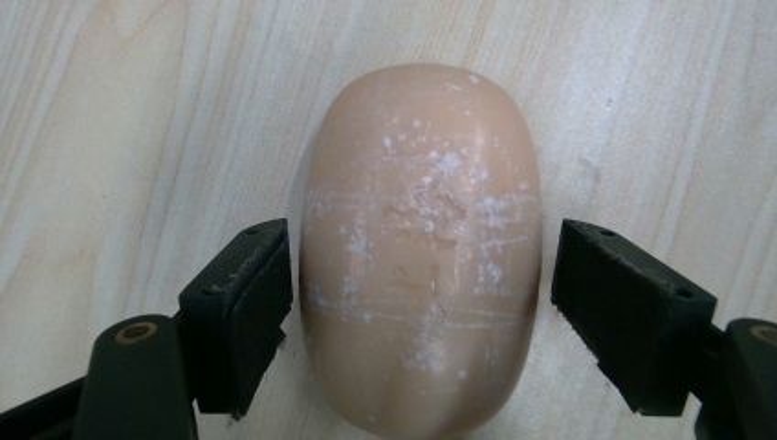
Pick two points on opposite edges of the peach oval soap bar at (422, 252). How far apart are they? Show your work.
Physical span: about 4.8 cm
Opposite edges: (299, 252), (539, 252)
Apparent span = 539 - 299 = 240 px
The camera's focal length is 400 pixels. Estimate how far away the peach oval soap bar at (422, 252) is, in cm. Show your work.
Depth = focal length * physical span / apparent span = 400 * 4.8 / 240 = 8.0 cm
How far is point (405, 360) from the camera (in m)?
0.087
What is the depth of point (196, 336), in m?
0.065
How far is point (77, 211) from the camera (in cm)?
11.8
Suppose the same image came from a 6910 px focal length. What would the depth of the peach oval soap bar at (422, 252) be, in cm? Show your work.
Depth = focal length * physical span / apparent span = 6910 * 4.8 / 240 = 138.2 cm
